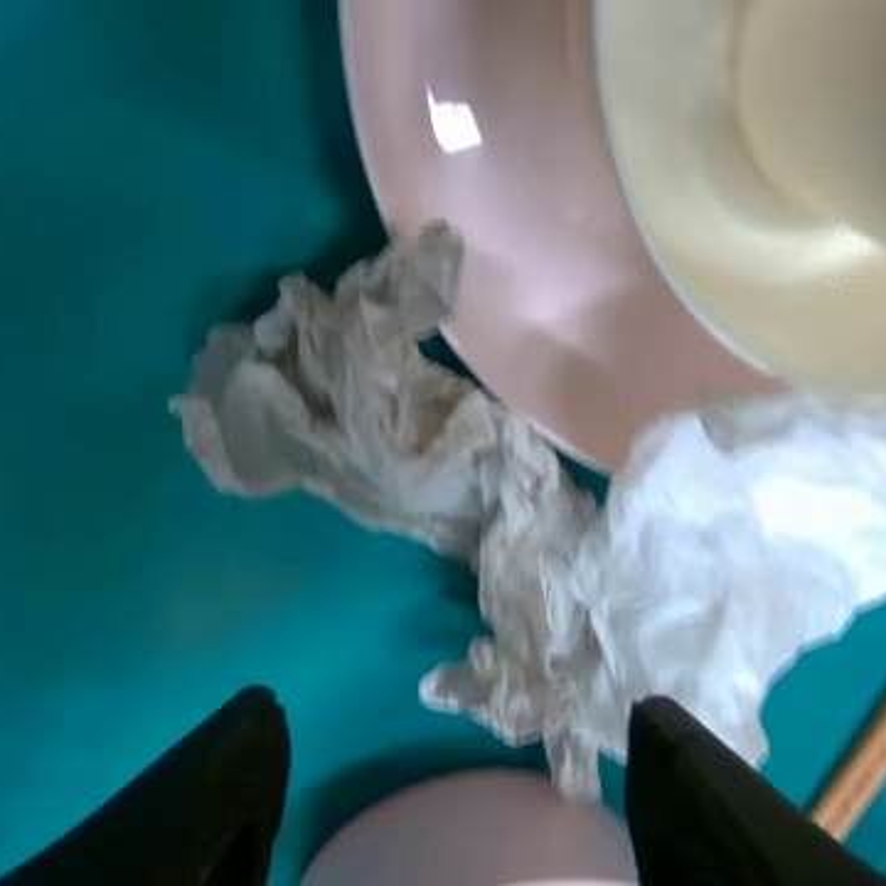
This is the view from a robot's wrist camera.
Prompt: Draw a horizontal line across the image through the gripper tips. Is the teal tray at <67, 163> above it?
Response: Yes.

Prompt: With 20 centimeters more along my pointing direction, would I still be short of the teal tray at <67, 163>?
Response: No.

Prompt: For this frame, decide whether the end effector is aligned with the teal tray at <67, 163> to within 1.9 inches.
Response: No.

